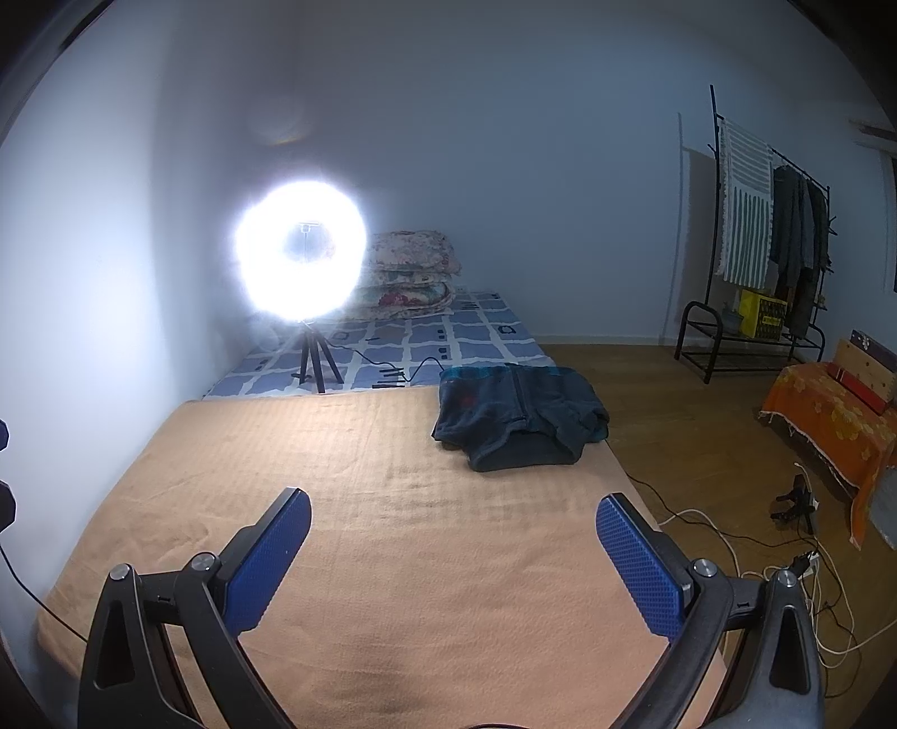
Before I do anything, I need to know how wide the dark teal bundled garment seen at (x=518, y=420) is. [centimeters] 29.8 centimeters
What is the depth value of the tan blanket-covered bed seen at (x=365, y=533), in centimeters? 43.3 centimeters
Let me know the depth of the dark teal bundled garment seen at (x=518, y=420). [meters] 0.569 meters
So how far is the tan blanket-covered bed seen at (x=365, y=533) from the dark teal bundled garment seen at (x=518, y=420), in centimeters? 30.2 centimeters
